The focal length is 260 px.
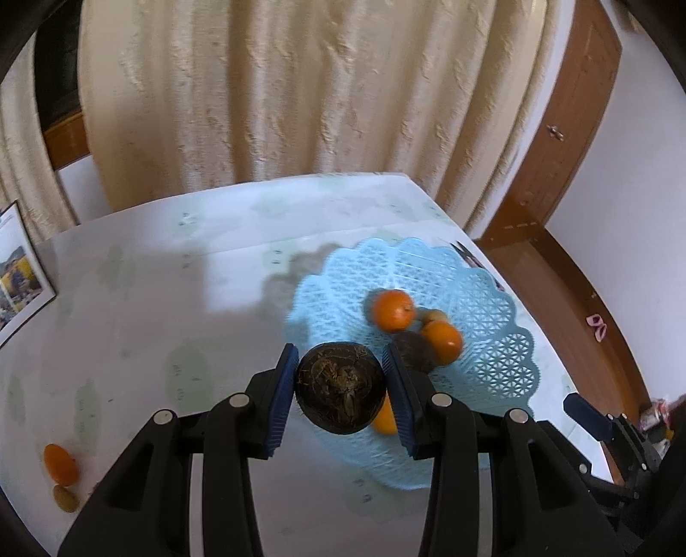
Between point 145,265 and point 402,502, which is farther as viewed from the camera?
point 145,265

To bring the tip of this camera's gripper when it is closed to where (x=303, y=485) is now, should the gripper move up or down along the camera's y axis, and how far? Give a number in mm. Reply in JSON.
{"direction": "down", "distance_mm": 111}

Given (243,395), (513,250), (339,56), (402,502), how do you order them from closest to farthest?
1. (243,395)
2. (402,502)
3. (339,56)
4. (513,250)

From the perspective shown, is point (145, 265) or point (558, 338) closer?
point (145, 265)

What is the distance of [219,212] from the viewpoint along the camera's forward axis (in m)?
0.31

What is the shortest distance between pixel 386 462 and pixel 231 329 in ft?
0.55

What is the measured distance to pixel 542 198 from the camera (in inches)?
54.11

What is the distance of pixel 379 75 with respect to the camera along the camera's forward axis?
19.29 inches

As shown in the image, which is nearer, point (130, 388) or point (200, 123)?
point (130, 388)

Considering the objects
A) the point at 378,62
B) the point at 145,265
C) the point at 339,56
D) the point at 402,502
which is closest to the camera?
the point at 402,502

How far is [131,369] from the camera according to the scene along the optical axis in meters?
0.17

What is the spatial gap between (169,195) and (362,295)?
52.0cm

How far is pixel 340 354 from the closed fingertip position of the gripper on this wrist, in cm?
2.0

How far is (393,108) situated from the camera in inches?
21.79

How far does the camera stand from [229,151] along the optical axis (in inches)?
20.64

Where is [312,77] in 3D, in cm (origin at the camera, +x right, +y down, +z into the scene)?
(-5.7, -41.8, 41.5)

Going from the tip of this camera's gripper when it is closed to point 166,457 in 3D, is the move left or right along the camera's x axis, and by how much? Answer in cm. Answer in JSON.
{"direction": "left", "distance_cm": 4.5}

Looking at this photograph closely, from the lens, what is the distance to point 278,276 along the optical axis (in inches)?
10.42

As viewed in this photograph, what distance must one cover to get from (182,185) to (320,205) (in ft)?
1.02

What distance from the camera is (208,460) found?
0.05 m

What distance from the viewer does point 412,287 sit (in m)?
0.26

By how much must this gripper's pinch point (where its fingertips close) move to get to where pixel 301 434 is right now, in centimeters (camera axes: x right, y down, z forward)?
(-2.9, 7.9, 4.3)

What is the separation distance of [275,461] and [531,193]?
181.9 centimetres

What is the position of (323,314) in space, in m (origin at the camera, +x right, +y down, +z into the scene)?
(-0.014, 0.025, 0.211)

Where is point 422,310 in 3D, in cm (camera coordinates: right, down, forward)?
(7.9, 2.6, 24.7)

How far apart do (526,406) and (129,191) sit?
74.4cm

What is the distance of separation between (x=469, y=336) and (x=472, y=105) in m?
0.72
